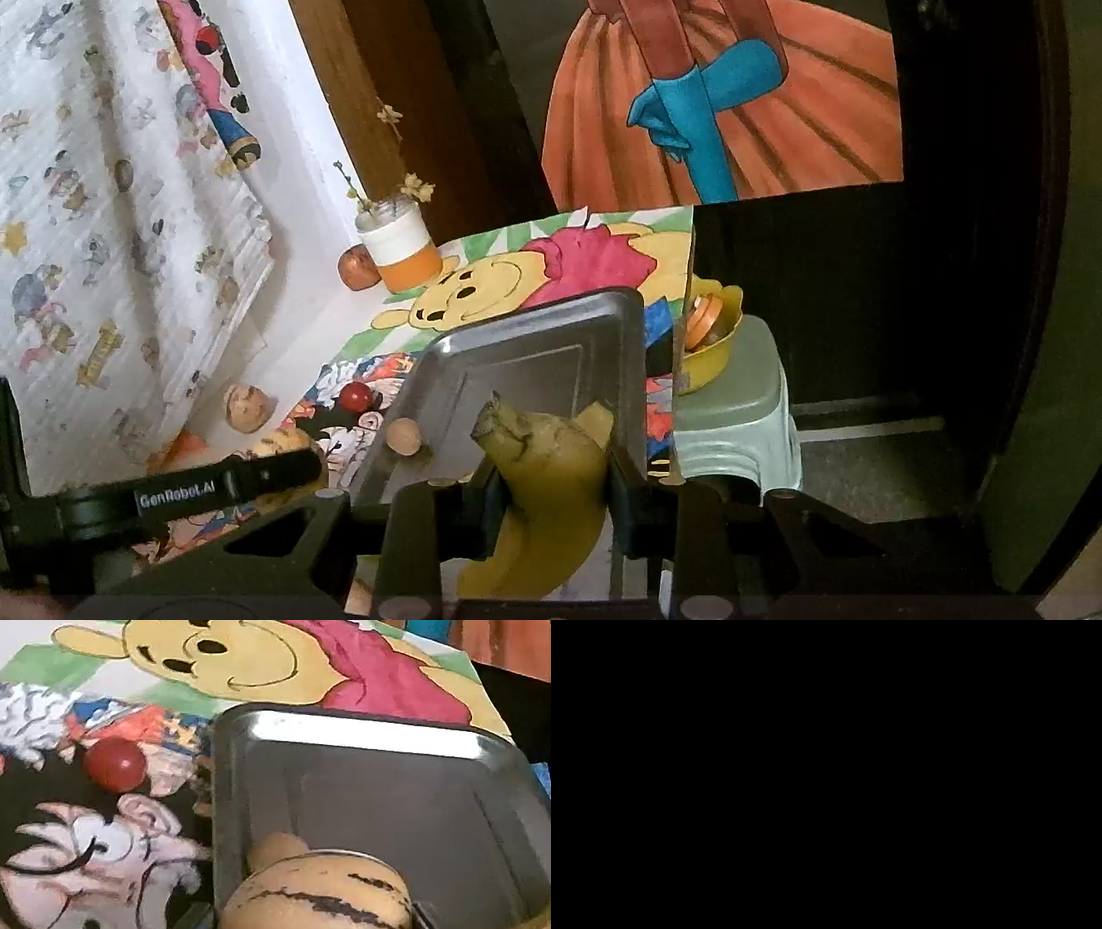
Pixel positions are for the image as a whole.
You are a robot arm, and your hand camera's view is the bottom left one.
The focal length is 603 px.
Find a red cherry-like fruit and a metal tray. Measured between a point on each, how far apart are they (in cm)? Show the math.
Red cherry-like fruit: at (115, 765), depth ≈ 28.8 cm
Metal tray: at (387, 769), depth ≈ 37.1 cm
Difference in the image plane ≈ 14.4 cm
Depth difference = 37.1 - 28.8 = 8.3 cm
Straight-line distance = √(difference in the image plane² + depth difference²) = √(14.4² + 8.3²) = 16.6 cm
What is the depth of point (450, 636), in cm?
83.3
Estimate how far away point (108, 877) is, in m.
0.253
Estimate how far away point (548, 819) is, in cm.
34.3
